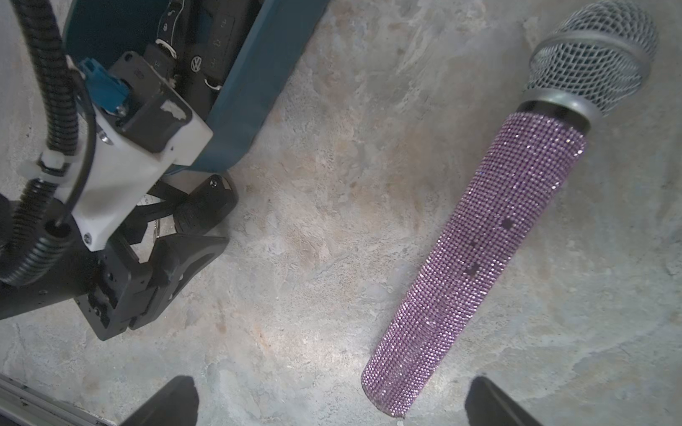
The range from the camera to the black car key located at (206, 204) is 24.3 cm.
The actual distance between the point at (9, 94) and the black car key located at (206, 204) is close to 36.9 cm.
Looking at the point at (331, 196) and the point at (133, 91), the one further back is the point at (331, 196).
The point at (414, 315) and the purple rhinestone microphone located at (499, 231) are 6.7 cm apart.
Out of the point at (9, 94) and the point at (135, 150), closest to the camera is the point at (135, 150).
